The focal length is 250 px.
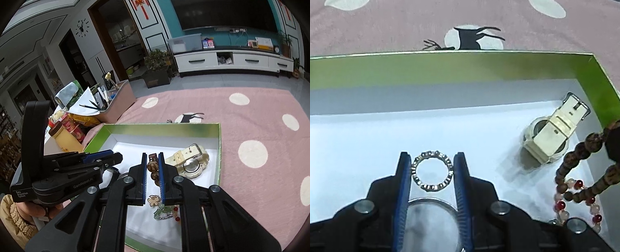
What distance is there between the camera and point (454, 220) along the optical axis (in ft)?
0.60

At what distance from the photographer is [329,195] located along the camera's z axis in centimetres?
17.0

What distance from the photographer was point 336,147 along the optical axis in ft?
0.62

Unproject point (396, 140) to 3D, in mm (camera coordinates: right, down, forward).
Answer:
(-58, 13, 206)

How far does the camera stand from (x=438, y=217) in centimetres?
18.3

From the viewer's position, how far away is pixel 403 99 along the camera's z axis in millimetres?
206

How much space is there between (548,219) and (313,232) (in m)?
0.18

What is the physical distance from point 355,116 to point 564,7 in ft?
1.30

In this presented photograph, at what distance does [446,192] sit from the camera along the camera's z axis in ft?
0.63

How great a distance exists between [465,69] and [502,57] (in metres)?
0.03

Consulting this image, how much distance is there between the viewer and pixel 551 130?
0.587 ft

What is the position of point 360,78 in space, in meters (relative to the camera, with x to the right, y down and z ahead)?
(-0.076, -0.034, 0.172)

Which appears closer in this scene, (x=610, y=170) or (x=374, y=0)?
(x=610, y=170)

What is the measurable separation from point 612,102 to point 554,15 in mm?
242

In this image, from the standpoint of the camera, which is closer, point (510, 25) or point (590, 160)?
point (590, 160)

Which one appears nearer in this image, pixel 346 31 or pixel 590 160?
pixel 590 160

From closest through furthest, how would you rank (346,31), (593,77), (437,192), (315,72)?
(315,72), (437,192), (593,77), (346,31)

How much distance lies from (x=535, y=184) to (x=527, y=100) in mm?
86

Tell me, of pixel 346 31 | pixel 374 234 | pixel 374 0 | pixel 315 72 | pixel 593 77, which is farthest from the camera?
pixel 374 0

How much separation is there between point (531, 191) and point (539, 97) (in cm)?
9.7

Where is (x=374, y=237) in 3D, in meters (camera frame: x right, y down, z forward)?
(-0.027, 0.036, 0.071)

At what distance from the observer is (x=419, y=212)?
0.18m

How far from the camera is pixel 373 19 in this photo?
0.918 ft
